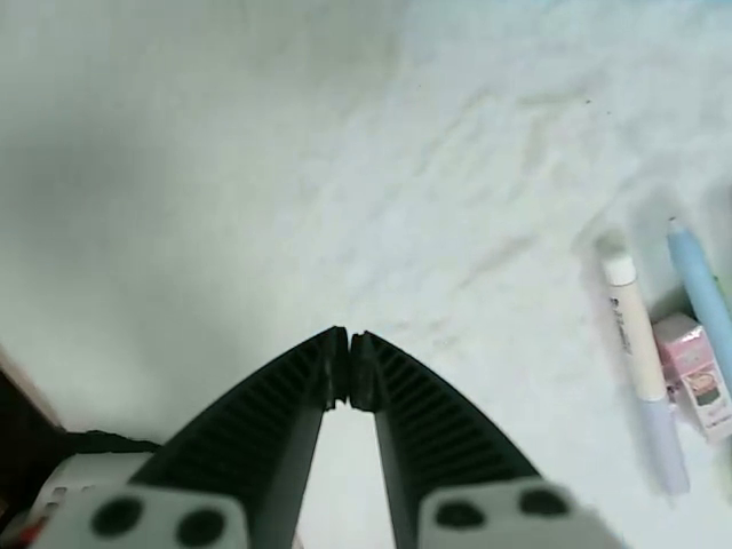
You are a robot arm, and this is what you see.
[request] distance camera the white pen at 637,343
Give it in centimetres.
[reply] 20.8 centimetres
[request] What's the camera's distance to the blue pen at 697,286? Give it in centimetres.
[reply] 20.2 centimetres
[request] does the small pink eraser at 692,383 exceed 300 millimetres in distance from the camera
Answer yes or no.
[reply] no
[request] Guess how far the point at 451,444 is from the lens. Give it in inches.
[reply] 3.7 inches
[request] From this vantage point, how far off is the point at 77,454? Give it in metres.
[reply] 0.223 metres
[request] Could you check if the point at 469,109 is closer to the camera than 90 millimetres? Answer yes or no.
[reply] no
